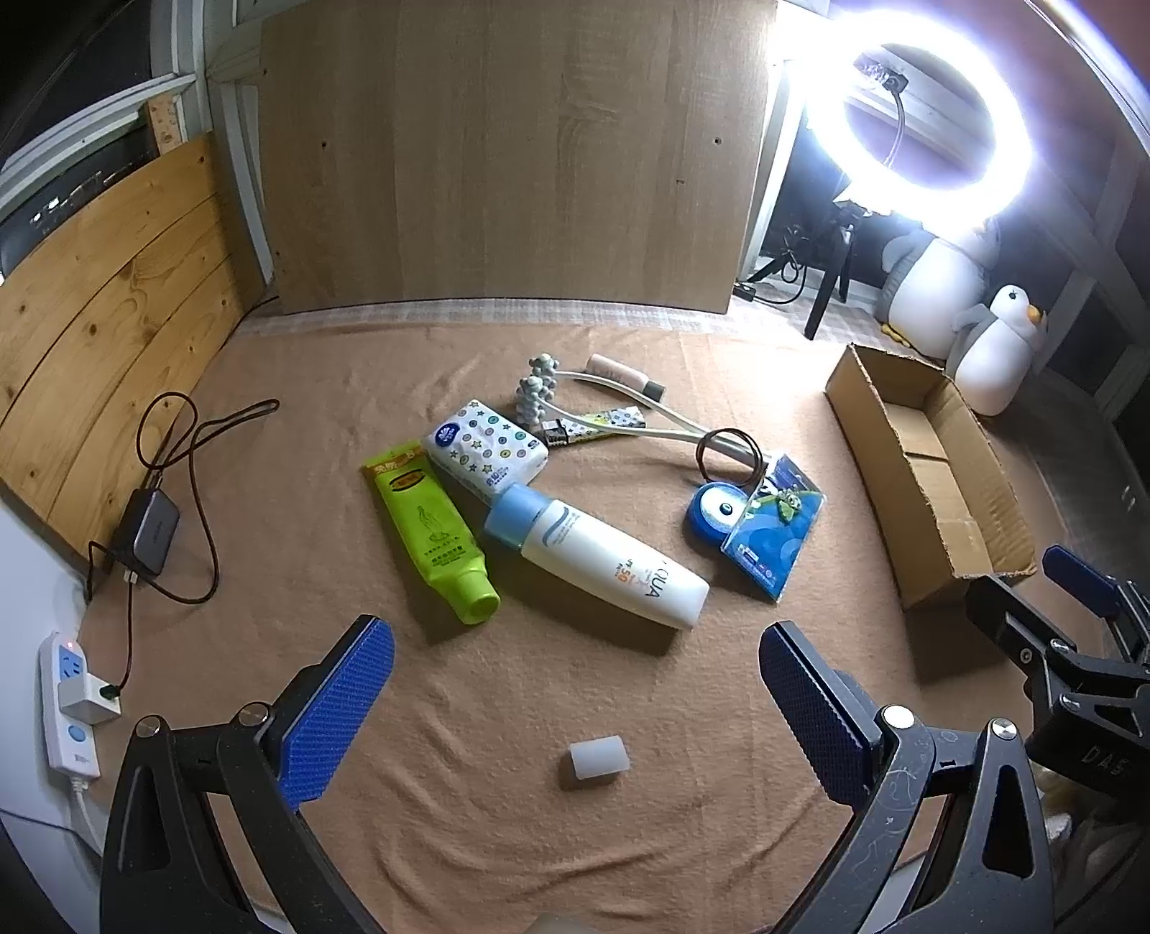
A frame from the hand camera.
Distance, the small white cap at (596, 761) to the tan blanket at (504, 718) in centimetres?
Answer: 5.8 centimetres
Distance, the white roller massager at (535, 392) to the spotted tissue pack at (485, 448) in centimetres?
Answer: 5.9 centimetres
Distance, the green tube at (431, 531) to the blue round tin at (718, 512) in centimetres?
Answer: 19.8 centimetres
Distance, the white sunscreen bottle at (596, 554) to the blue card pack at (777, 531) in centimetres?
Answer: 14.0 centimetres
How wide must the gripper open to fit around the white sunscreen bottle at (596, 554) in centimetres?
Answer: 4.4 centimetres
